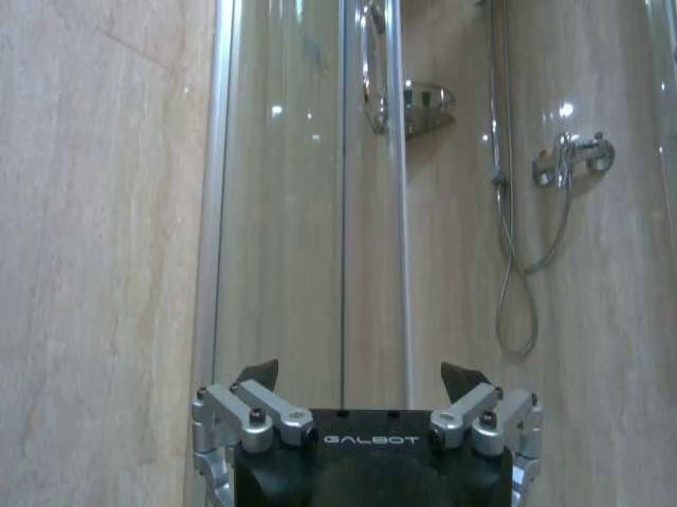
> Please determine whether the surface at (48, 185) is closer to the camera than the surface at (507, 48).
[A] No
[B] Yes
B
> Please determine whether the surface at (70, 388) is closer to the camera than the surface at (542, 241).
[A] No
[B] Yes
B
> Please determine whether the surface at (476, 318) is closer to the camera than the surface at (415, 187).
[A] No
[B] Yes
B
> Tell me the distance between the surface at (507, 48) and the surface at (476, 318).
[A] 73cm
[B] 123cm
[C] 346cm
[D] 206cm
A
